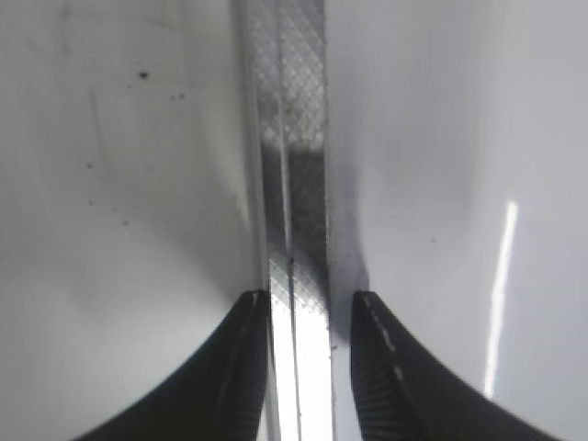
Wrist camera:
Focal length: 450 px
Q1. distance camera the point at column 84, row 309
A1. I'd say 4.7 in.

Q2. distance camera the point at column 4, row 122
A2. I'd say 4.0 in.

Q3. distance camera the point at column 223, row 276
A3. I'd say 4.9 in.

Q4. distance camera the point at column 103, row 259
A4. I'd say 4.6 in.

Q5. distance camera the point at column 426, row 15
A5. I'd say 4.3 in.

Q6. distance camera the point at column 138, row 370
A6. I'd say 5.1 in.

